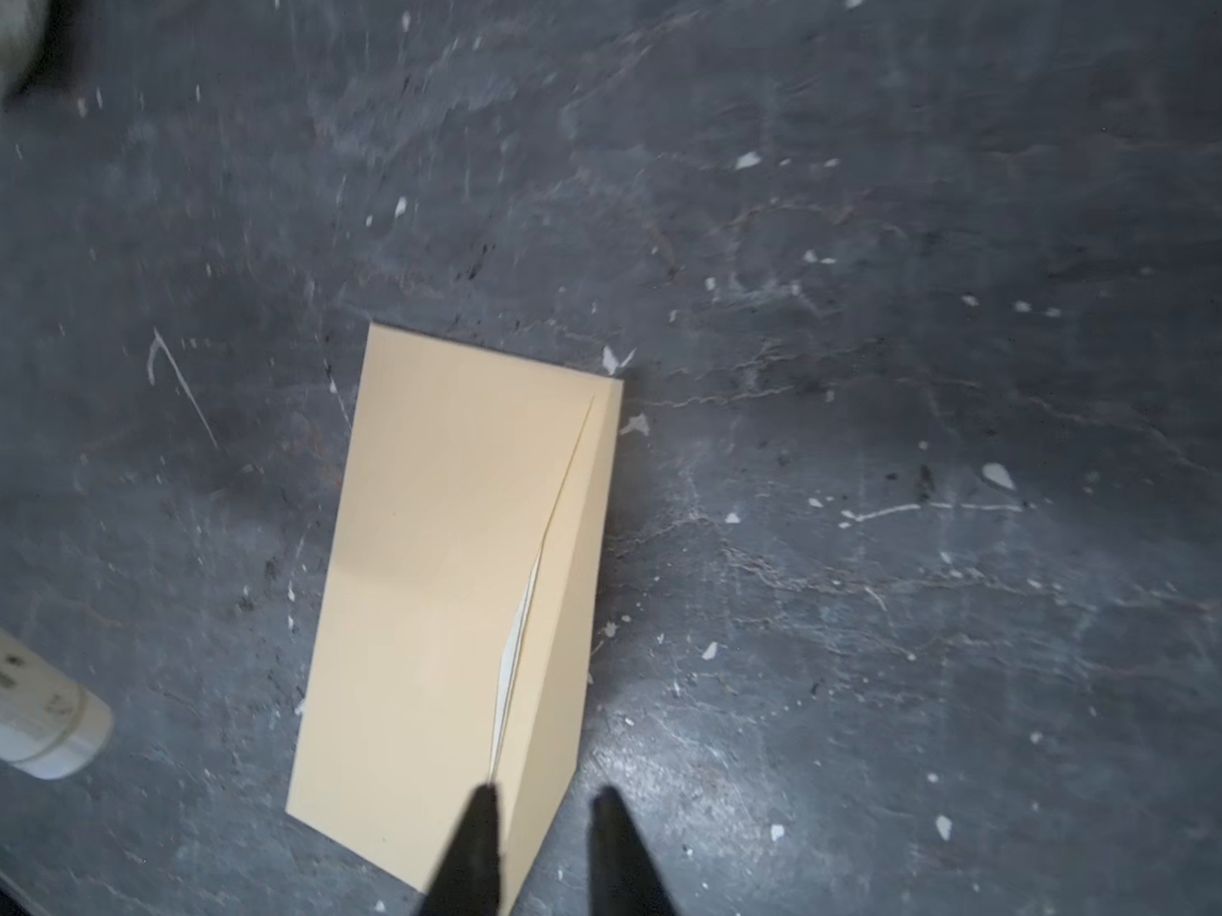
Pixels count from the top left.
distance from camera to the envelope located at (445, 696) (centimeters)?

23.8 cm

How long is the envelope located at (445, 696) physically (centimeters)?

22.0 cm

